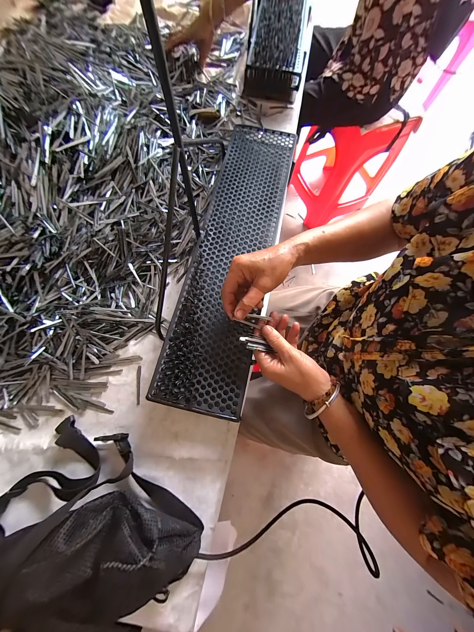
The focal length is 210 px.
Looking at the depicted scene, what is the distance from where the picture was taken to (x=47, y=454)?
342 millimetres

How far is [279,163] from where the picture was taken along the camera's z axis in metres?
0.437

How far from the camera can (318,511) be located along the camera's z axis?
2.748ft

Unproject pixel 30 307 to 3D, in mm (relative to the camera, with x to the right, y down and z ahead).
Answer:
(-363, -14, 364)

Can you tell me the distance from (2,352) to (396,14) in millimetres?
1232

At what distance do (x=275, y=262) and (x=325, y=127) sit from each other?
925 millimetres

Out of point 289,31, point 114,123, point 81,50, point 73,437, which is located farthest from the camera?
point 289,31

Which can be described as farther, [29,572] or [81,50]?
[81,50]

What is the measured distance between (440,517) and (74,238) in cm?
64.4

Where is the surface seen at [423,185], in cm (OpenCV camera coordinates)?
(23.9, -16.8, 26.6)

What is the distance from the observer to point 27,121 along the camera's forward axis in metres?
0.362

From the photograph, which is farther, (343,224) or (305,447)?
(305,447)

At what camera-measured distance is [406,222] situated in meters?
0.293

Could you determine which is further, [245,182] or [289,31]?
[289,31]

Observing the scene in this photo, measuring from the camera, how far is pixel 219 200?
411 millimetres

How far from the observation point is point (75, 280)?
0.394 meters

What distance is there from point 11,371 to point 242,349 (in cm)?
41.1

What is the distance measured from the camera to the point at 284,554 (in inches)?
30.64

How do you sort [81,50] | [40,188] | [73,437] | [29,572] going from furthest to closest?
[81,50] → [40,188] → [73,437] → [29,572]

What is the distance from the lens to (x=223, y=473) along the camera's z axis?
0.336 meters

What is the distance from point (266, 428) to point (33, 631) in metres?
0.404

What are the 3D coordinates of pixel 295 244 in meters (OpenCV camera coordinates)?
(0.080, -0.098, 0.284)

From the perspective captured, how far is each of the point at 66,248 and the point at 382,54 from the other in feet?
3.390
